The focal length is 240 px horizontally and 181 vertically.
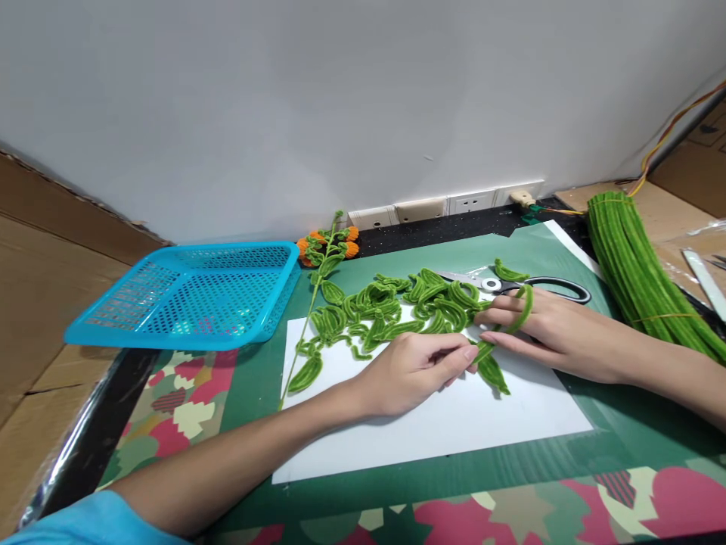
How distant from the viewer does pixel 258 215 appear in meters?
0.43

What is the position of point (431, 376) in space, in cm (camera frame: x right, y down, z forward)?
(6.0, 12.0, 20.5)

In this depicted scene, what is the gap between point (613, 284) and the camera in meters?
0.26

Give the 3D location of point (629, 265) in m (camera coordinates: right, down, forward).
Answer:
(0.314, -0.010, 0.247)

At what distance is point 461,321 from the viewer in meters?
0.28

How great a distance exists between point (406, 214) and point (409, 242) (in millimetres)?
77

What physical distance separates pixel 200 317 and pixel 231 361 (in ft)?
0.40

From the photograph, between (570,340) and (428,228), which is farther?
(428,228)

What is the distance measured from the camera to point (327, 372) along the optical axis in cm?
29.5

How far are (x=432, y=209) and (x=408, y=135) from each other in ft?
0.50

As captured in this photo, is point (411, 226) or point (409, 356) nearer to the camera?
point (409, 356)

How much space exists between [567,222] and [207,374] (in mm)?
599

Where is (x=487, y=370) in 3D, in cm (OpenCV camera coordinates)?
(13.3, 13.9, 24.5)

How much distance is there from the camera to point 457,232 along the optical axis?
400mm

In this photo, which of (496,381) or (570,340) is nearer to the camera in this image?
(570,340)

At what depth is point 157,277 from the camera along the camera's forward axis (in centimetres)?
46.0

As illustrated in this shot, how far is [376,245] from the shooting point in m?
0.43

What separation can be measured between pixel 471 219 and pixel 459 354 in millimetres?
324

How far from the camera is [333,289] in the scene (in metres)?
0.37

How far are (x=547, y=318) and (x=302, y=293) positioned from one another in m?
0.33

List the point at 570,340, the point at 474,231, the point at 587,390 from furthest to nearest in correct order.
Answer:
the point at 474,231
the point at 587,390
the point at 570,340

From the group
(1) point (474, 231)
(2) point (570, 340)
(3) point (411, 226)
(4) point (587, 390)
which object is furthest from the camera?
(3) point (411, 226)

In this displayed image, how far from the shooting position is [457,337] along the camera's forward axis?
0.23 metres
